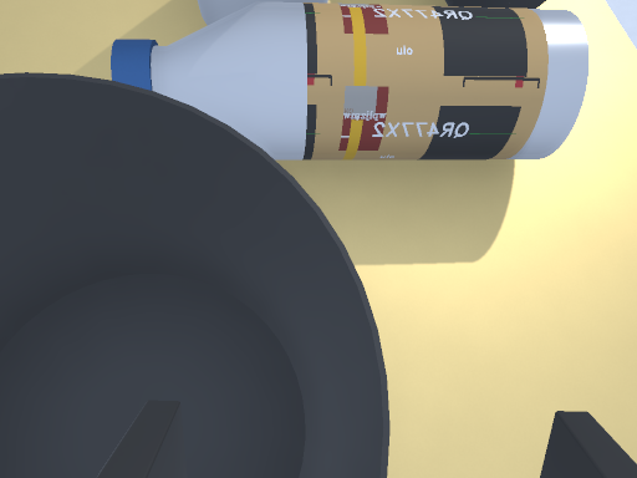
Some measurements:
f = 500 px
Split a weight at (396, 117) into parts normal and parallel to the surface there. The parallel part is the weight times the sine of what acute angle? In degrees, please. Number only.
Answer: 62
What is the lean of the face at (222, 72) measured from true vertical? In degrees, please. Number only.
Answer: 52
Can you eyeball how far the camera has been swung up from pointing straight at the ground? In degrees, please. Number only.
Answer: 24
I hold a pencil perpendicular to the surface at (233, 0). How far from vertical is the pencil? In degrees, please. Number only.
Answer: 86
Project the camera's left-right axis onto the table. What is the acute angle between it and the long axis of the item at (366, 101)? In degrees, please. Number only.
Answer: 3
